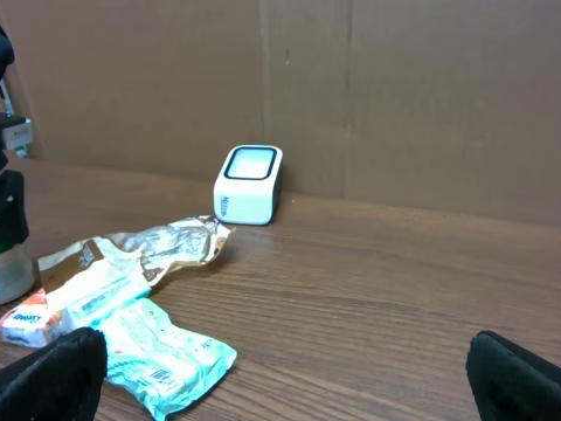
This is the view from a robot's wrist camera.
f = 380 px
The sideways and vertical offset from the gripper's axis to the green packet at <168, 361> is 9.5 centimeters left and 16.1 centimeters down.
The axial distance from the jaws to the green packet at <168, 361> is 14.7 centimeters.
